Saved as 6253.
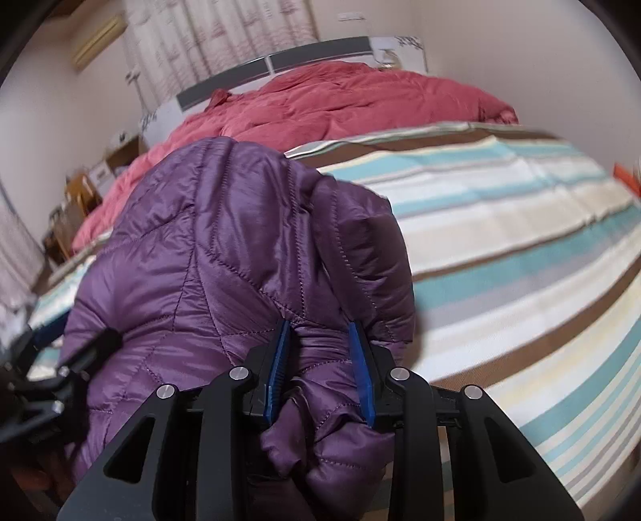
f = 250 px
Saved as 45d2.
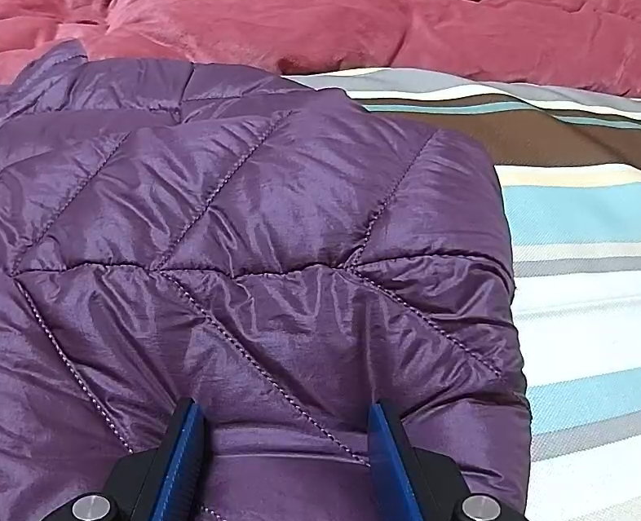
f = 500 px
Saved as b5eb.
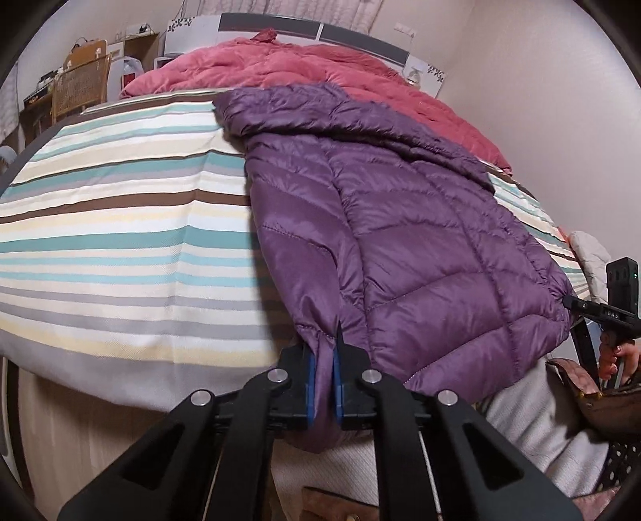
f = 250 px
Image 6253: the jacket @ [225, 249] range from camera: 0.113 meters
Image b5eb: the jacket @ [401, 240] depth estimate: 0.182 meters
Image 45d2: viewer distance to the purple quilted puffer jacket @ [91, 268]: 0.134 meters
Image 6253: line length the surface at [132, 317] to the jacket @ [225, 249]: 0.070 meters
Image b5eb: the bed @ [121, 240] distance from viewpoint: 0.146 meters
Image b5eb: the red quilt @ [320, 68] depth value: 0.664 meters
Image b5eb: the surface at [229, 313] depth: 0.136 meters
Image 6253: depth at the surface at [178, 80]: 1.483 meters
